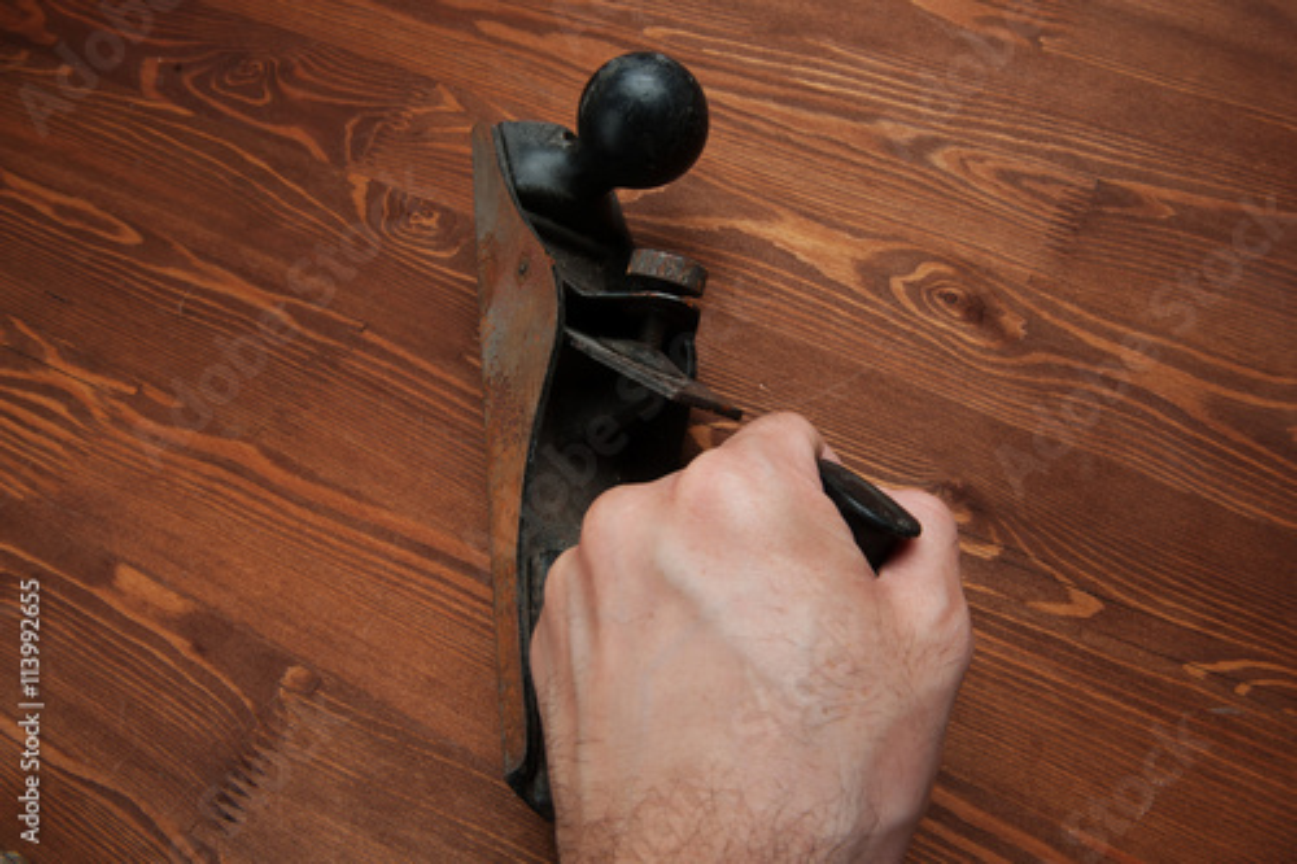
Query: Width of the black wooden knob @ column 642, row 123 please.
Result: About 3.9 centimeters
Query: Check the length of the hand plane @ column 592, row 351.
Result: About 22.7 centimeters
